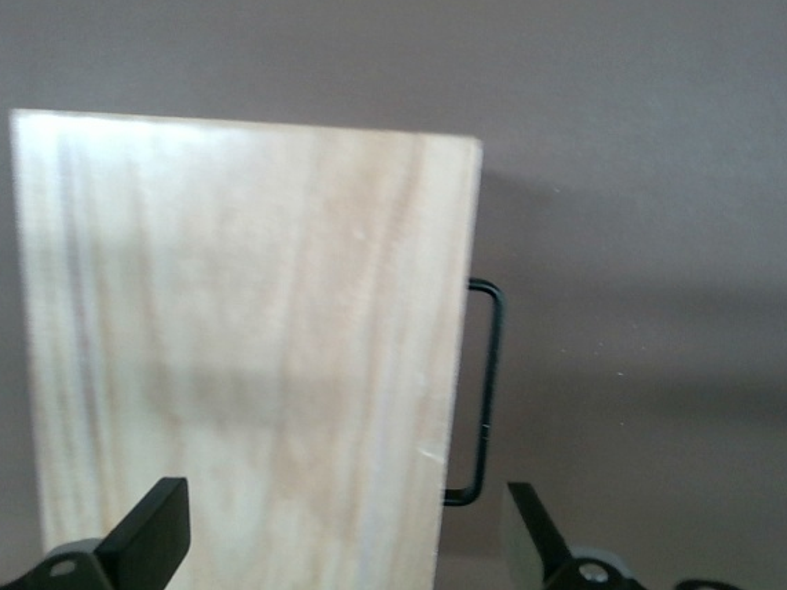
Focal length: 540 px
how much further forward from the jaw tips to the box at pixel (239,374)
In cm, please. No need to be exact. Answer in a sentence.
Moving straight along its axis, the tool tip reaches the level of the box at pixel (239,374) after 15 cm.
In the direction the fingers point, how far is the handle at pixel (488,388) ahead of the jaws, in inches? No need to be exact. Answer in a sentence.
Depth-wise, along the approach, the handle at pixel (488,388) lies in front of the fingers by 14 in.
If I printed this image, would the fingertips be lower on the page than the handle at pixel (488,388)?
Yes.
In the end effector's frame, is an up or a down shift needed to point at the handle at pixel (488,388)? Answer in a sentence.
In the tool frame, the vertical direction toward the handle at pixel (488,388) is down.
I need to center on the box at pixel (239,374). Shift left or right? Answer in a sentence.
To grasp the box at pixel (239,374), the jaws have to slide left.
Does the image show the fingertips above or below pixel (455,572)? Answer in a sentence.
The fingertips appear above pixel (455,572) in the image.
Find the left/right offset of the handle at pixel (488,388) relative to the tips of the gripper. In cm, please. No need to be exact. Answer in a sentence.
To be in line with the handle at pixel (488,388), the fingertips should slide 12 cm right.
